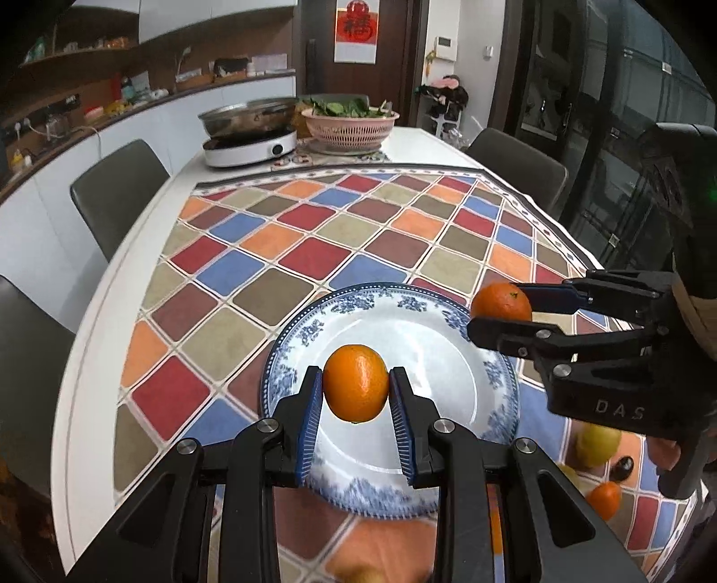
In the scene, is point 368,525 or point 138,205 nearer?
point 368,525

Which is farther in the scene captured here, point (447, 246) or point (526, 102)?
point (526, 102)

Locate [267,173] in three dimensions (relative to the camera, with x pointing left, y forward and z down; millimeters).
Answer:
(190, 528, -284)

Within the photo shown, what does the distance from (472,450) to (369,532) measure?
0.464 feet

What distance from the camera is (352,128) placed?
52.5 cm

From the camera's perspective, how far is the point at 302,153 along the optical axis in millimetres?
628

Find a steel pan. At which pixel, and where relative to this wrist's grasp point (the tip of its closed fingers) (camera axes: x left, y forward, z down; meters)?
(246, 117), offset (0.239, 0.338, -0.446)

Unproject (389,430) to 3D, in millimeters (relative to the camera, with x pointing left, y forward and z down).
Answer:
(-26, 195, 96)

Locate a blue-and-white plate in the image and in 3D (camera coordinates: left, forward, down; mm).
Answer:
[501, 381], at (-130, 214, 68)

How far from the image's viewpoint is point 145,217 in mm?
416

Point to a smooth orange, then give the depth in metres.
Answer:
[356,383], 0.109 metres

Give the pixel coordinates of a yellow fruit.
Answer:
[598, 443]

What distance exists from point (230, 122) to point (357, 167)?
0.321 metres

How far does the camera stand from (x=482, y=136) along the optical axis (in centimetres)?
70.8

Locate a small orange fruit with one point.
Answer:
(606, 498)

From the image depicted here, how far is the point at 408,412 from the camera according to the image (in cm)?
9.0

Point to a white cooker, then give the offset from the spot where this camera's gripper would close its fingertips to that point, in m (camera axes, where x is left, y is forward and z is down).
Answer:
(251, 150), offset (0.232, 0.384, -0.380)

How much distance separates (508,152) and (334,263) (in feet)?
2.277

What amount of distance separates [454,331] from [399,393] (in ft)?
0.569

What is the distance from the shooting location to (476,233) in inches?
15.59

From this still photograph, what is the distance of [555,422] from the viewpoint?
0.638ft

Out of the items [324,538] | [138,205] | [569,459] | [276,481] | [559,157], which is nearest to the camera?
[276,481]

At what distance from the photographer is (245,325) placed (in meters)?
0.260
